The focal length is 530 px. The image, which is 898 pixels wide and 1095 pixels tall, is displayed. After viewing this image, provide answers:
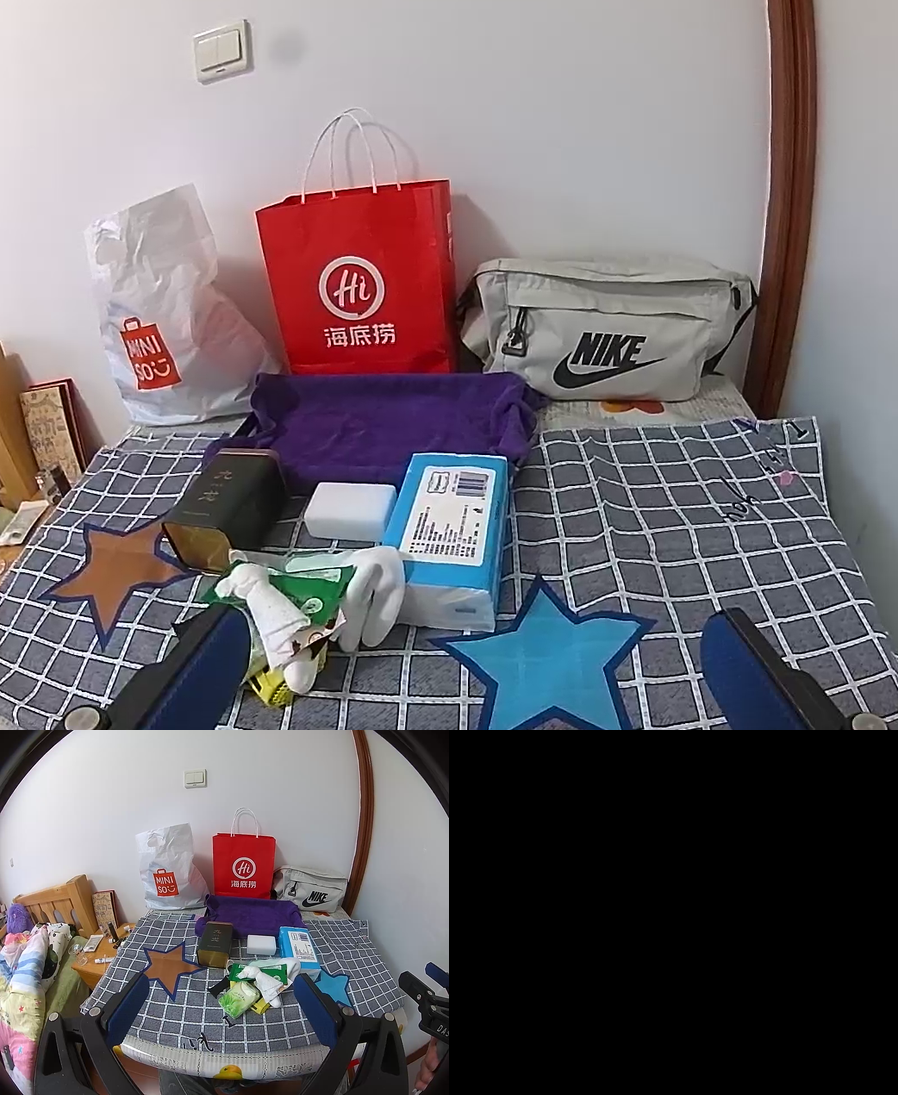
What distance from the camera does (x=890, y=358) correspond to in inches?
18.09

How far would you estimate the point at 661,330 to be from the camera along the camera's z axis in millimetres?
632

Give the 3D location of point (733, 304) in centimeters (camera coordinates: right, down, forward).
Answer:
(38.6, -9.7, 65.5)

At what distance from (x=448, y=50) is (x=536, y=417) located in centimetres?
50.9

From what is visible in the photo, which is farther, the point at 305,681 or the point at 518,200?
the point at 518,200

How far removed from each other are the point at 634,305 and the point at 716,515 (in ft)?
0.940

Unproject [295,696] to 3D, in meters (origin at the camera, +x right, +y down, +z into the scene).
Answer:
(-0.116, 0.234, 0.319)

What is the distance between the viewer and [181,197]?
56.7 cm

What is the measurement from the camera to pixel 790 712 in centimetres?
5.8

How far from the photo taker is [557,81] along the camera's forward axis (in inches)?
25.57

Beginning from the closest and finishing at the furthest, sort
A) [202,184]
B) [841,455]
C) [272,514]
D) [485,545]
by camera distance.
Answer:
[485,545] < [272,514] < [841,455] < [202,184]

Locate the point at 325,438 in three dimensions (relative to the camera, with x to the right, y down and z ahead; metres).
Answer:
(-0.151, 0.087, 0.631)

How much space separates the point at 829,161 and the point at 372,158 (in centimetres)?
63.2

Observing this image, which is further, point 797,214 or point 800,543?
point 797,214

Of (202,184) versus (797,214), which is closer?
(797,214)

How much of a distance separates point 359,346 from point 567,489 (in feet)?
1.100

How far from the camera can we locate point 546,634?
1.167 ft

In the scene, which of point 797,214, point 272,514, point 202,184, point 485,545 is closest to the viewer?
point 485,545

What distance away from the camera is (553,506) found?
1.625ft

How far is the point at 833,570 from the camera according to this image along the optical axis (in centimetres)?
36.1

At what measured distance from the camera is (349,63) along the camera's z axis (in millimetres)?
653

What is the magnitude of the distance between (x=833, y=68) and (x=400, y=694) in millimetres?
869

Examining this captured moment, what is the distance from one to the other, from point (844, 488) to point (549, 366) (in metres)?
0.434
